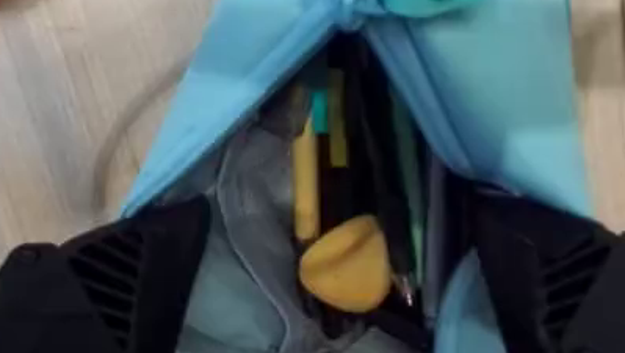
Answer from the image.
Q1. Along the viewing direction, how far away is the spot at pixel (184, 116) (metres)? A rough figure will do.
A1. 0.19 metres

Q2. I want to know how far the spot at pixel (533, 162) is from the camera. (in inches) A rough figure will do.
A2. 7 inches

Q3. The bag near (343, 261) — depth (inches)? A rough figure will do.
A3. 9 inches

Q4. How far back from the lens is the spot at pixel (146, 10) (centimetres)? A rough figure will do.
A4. 24 centimetres

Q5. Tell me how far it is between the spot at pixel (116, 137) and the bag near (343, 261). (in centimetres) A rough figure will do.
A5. 11 centimetres

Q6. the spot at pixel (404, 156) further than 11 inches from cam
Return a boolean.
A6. false

